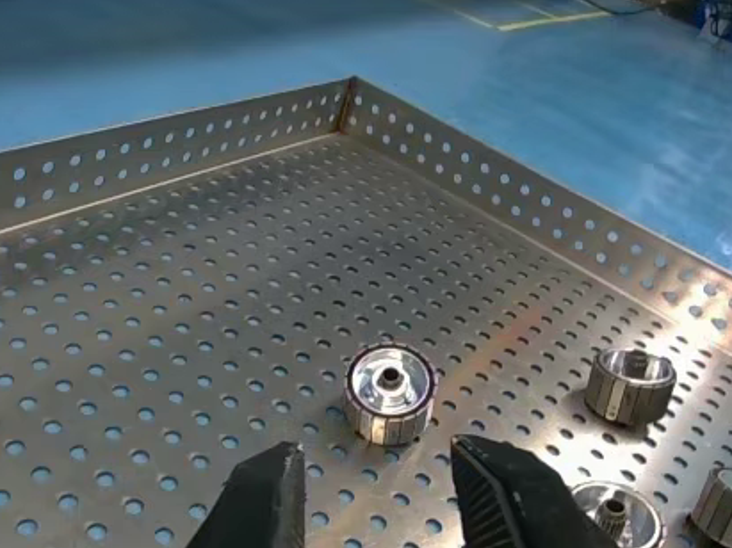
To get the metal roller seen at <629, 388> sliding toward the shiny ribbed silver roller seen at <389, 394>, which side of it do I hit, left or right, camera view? Right.
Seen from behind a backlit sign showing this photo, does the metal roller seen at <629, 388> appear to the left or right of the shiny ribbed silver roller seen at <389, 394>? Left.
